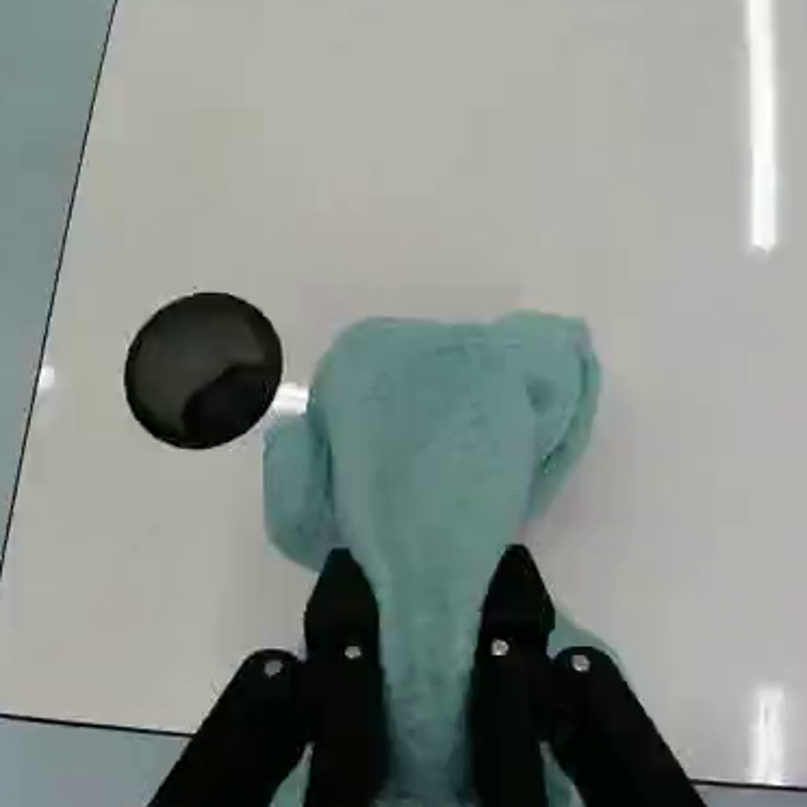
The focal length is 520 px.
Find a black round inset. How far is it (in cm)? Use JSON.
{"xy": [205, 372], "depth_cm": 28.5}
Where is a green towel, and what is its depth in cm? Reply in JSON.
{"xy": [439, 434], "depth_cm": 13.2}
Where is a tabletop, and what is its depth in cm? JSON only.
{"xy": [682, 181], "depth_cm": 28.7}
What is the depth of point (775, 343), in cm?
26.8
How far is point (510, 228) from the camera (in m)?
0.29
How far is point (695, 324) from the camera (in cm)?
27.2
